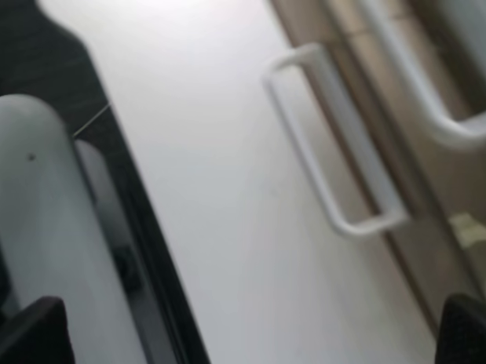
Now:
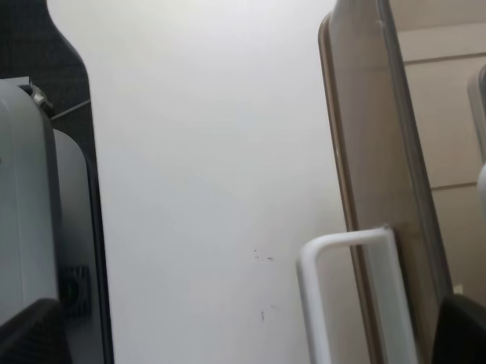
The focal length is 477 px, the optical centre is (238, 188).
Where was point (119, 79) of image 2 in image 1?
[113, 42]
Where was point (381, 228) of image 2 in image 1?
[313, 43]
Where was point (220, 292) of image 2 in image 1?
[232, 181]
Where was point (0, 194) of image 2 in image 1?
[41, 184]
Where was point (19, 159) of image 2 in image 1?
[49, 152]
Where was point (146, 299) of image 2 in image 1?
[177, 200]
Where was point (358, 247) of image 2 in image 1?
[309, 73]
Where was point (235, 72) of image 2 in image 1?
[201, 12]
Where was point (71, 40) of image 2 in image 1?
[68, 22]
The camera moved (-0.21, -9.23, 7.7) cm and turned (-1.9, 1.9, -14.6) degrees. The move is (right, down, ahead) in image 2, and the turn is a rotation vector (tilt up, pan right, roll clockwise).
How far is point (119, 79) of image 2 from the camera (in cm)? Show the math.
In image 1: (113, 42)
Lens distortion: small
Without the rotation = (113, 42) rotated by (1.9, -1.9, 14.6) degrees = (138, -6)
Parallax in y = -6 - 79 = -85 px
Pixels from centre = -6 - 188 = -194 px
Depth = (focal length · move down - pixels from centre · move ahead) / parallax = (477 · (-9.23) - (-194) · 7.7) / (-85) = (-4402.71 - (-1493.8)) / (-85) = -2908.91 / (-85) = 34.2 cm
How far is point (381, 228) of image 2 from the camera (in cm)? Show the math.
In image 1: (313, 43)
Lens distortion: small
Without the rotation = (313, 43) rotated by (1.9, -1.9, 14.6) degrees = (334, 48)
Parallax in y = 48 - 228 = -180 px
Pixels from centre = 48 - 188 = -140 px
Depth = (focal length · move down - pixels from centre · move ahead) / parallax = (477 · (-9.23) - (-140) · 7.7) / (-180) = (-4402.71 - (-1078)) / (-180) = -3324.71 / (-180) = 18.5 cm
